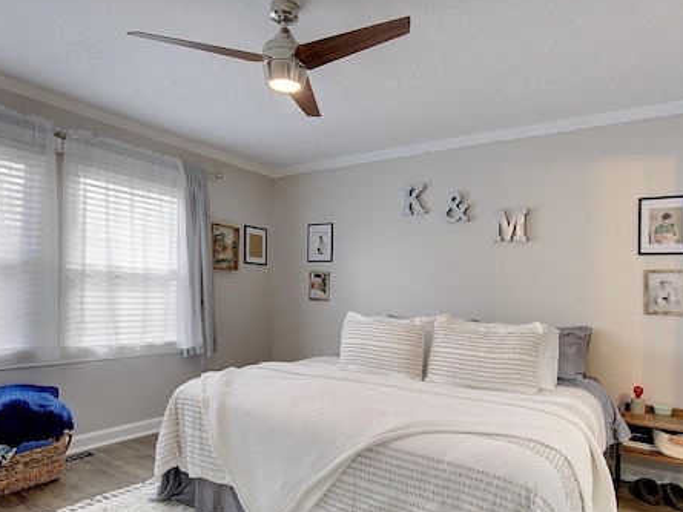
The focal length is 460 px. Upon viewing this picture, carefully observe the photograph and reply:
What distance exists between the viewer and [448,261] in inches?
150

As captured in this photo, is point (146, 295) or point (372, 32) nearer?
point (372, 32)

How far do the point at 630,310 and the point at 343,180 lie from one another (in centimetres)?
258

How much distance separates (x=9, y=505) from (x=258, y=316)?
258cm

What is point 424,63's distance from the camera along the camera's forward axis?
260 cm

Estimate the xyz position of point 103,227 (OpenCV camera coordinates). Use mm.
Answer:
(-1739, -203, 3381)

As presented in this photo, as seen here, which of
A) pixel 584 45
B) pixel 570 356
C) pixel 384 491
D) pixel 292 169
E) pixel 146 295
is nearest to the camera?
pixel 384 491

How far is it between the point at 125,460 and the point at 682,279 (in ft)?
12.6

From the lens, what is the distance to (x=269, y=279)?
485cm

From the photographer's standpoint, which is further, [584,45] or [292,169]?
[292,169]

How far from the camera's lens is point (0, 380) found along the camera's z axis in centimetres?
283

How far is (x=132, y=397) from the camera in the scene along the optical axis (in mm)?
3579

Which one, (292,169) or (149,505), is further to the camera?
(292,169)

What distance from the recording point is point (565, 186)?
11.0ft

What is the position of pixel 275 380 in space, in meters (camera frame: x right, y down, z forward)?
(-0.37, 0.70, 2.55)

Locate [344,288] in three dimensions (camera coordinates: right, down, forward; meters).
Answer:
(0.03, 0.32, 4.36)

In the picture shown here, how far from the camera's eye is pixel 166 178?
3.79 meters

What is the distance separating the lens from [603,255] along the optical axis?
3.19 m

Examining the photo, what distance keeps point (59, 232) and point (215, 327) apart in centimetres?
151

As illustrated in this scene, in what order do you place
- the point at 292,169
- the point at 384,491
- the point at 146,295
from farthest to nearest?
the point at 292,169
the point at 146,295
the point at 384,491

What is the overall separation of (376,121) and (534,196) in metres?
1.30

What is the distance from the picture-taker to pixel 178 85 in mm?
2901

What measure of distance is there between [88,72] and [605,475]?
336 cm
